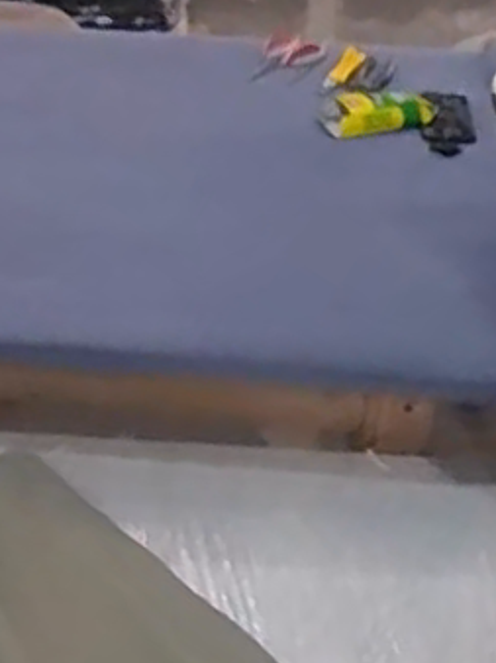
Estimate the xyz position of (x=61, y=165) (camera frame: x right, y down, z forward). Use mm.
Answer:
(-271, -238, 1672)

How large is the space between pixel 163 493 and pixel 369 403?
0.274m

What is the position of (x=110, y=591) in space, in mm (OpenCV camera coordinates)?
(-139, 263, 1129)

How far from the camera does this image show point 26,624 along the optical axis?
107.6 centimetres

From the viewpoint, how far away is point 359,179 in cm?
173.1

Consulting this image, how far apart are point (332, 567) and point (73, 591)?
27.9 centimetres

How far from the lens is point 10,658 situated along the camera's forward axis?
3.433 ft

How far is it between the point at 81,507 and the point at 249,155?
716 mm

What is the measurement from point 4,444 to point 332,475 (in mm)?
398

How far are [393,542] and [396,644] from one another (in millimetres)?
148

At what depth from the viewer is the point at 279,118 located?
182.1 centimetres

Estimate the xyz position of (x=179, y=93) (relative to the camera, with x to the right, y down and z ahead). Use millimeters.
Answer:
(-112, -380, 1882)

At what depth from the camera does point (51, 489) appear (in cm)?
126.2

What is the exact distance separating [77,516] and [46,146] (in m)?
0.705

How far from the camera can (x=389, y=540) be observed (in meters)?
1.235

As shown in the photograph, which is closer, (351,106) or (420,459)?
(420,459)

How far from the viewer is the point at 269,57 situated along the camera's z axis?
1998 millimetres

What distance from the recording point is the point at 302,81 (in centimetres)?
193.4

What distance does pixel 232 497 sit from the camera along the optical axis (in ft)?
4.272
